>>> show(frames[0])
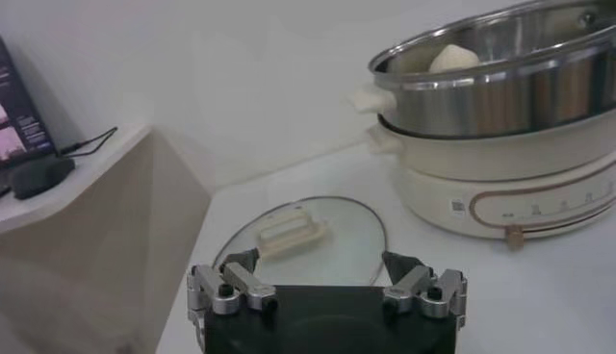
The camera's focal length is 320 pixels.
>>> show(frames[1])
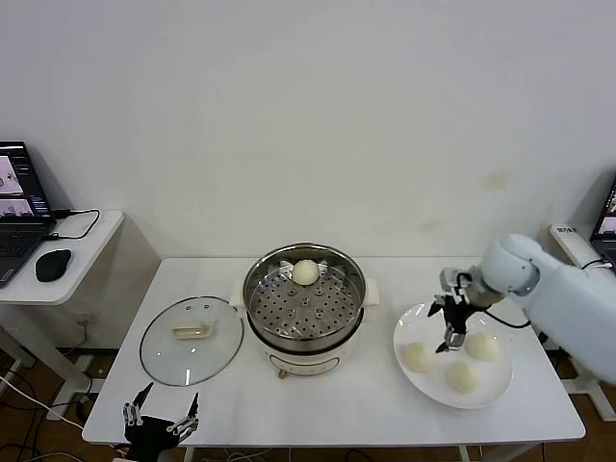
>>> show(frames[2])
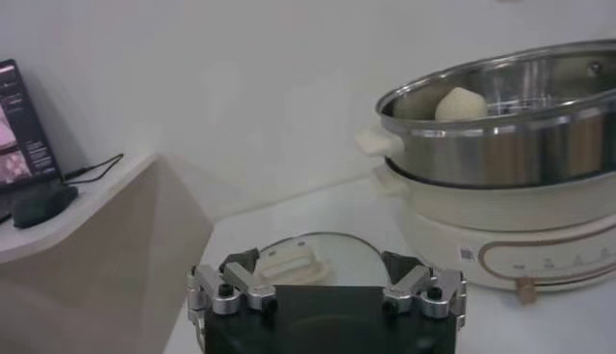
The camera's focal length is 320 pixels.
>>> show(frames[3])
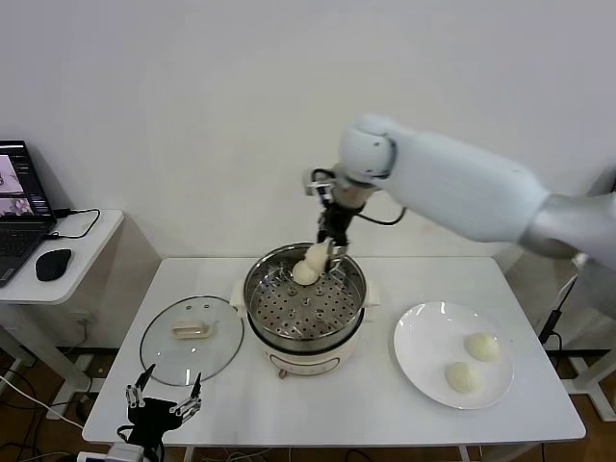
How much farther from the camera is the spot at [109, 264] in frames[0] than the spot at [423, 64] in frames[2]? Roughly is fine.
18 cm
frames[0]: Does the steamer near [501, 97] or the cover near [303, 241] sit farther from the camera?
The cover
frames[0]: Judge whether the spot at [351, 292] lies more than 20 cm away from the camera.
No
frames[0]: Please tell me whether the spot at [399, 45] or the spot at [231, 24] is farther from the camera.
The spot at [231, 24]
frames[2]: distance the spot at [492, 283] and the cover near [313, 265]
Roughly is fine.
22 cm
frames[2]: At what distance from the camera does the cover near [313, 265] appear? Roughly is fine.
45 cm
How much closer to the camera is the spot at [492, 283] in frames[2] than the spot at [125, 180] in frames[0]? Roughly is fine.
38 cm
